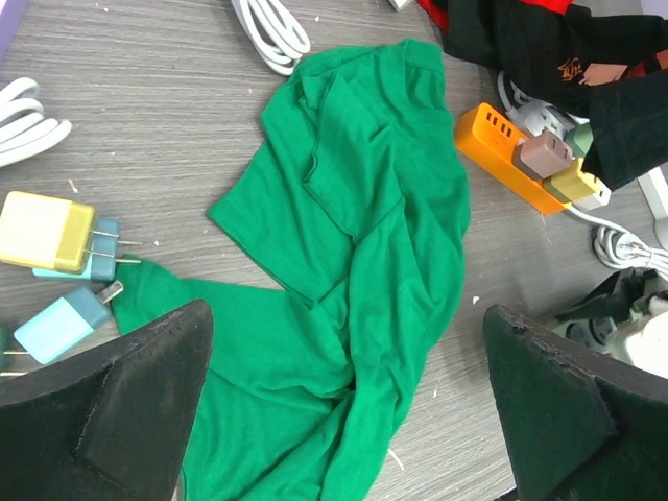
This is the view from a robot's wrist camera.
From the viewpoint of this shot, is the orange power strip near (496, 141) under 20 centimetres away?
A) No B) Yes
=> A)
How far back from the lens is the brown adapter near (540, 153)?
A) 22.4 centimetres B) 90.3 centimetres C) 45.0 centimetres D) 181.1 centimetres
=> C)
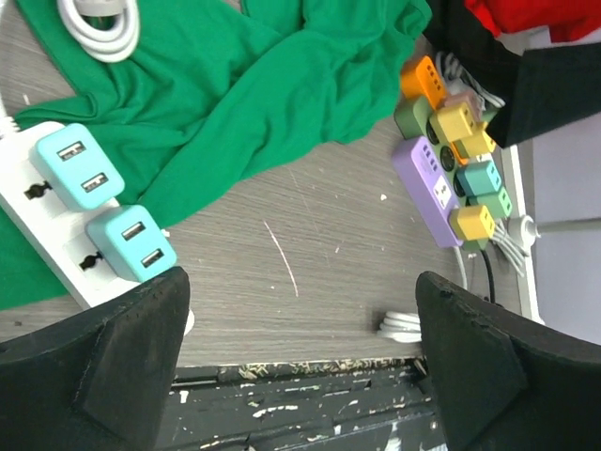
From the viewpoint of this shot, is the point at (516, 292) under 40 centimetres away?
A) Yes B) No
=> B)
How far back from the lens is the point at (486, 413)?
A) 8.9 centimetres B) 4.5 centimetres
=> A)
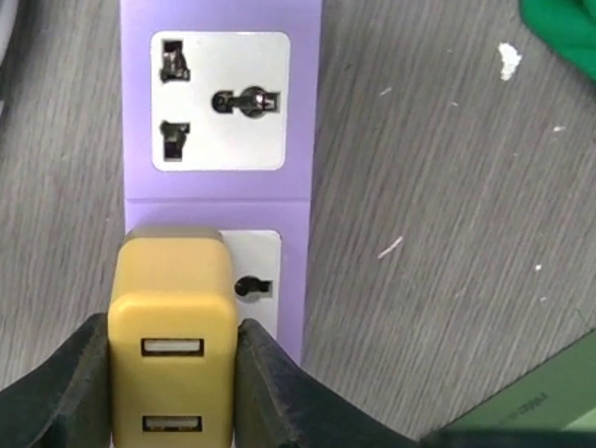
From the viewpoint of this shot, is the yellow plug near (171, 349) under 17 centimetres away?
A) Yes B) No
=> A)
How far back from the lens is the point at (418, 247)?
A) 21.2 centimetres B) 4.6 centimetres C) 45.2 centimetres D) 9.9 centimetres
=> A)
